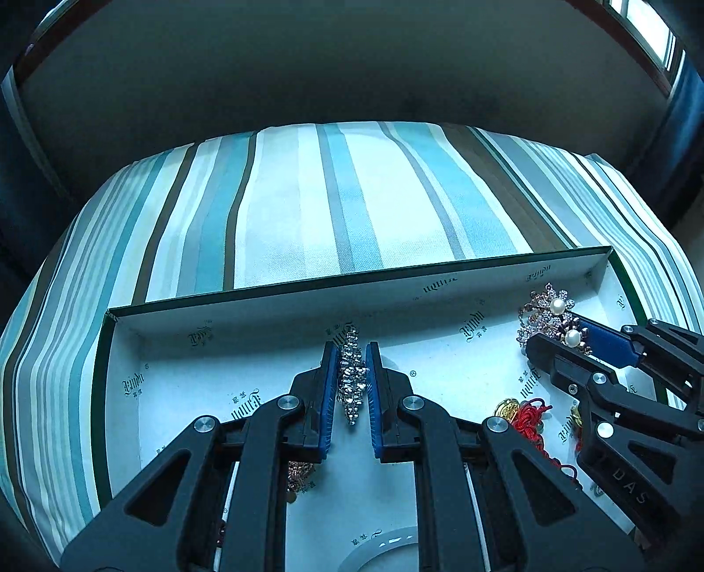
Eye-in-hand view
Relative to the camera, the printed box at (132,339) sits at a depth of 11.5 cm.
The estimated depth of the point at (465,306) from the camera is 14.3 cm.
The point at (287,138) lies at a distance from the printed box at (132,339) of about 23.3 cm.
